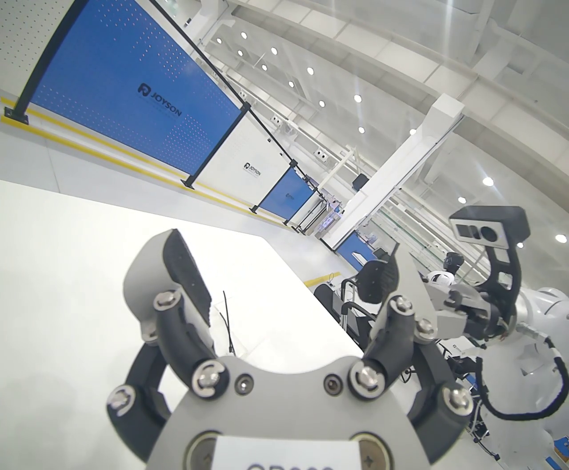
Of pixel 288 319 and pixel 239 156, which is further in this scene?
pixel 239 156

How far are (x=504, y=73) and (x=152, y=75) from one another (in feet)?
13.67

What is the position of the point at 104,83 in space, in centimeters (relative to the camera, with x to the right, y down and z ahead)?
(-130.1, -106.3, 138.1)

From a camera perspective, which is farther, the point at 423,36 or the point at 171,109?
the point at 423,36

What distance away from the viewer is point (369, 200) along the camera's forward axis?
3850 mm

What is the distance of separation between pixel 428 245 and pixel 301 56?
520.4cm

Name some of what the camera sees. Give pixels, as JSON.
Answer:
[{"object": "black zip tie", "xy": [226, 322]}]

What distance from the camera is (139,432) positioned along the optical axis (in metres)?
0.06

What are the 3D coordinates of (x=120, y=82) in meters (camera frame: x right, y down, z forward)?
(-1.221, -1.105, 1.438)

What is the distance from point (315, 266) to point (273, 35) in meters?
5.30

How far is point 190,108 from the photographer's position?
1889mm

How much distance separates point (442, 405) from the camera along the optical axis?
6.1cm

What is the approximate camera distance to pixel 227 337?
348 millimetres

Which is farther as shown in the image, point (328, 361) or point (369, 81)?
point (369, 81)

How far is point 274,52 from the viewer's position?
480.5 cm

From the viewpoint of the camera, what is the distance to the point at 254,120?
2420 millimetres

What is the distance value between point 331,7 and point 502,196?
463.2 cm

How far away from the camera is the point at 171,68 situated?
1.58 meters
